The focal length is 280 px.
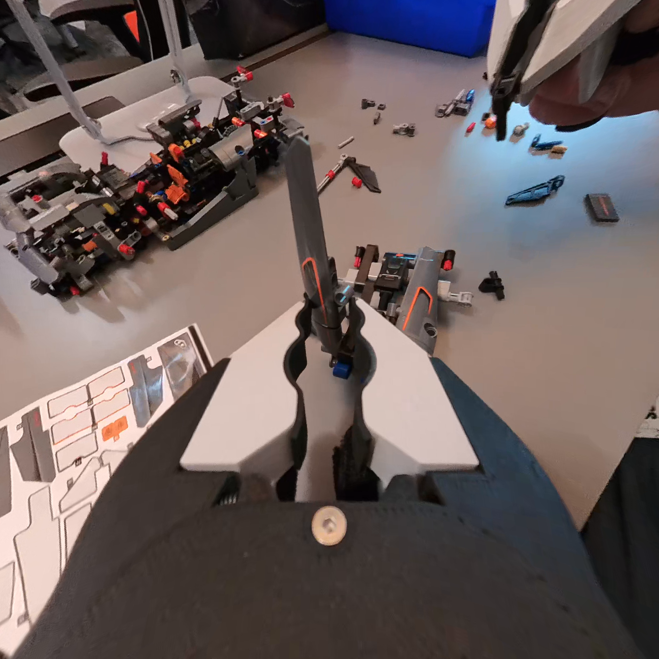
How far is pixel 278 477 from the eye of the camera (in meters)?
0.074

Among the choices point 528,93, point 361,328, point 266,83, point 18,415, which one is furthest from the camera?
point 266,83

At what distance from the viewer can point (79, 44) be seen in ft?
8.506

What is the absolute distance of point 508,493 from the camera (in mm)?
57

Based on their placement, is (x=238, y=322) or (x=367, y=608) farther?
(x=238, y=322)

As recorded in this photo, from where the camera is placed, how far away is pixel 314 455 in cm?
16.4

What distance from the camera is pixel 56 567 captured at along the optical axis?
146 mm

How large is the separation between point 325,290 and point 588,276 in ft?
0.687

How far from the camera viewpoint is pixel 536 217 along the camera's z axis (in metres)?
0.240

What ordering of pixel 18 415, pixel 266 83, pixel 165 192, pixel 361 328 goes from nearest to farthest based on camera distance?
pixel 361 328, pixel 18 415, pixel 165 192, pixel 266 83

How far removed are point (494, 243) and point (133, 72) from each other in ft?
1.993

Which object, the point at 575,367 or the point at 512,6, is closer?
the point at 512,6

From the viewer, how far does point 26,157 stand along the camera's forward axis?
0.351 m

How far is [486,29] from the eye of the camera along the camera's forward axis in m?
0.361

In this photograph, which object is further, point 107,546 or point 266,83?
point 266,83

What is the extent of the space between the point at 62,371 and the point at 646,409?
0.379 metres

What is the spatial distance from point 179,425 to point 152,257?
23.3cm

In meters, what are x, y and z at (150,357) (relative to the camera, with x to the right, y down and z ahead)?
(-0.129, 0.020, 0.203)

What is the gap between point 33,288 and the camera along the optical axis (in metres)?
0.217

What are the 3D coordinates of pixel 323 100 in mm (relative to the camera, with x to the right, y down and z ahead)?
(-8, -297, 365)

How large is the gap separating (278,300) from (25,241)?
0.213 meters

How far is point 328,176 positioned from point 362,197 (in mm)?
41

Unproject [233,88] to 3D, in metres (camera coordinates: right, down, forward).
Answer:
(-0.134, -0.334, 0.391)
